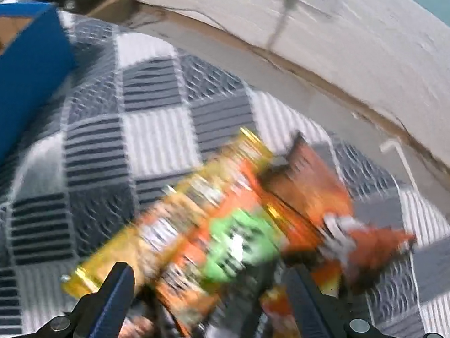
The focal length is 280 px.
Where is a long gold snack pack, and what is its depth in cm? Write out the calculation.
Position in the image: (146, 243)
Opposite edges: (153, 204), (183, 239)
Apparent size = √((183 − 153)² + (239 − 204)²) = 46 px
True size ≈ 3.8 cm
Distance = focal length × true size / apparent size = 280 × 3.8 / 46 = 23.1 cm
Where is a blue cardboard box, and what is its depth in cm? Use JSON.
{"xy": [16, 49], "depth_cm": 22.5}
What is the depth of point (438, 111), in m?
0.576
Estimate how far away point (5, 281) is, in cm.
23.7
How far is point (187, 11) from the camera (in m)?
0.812
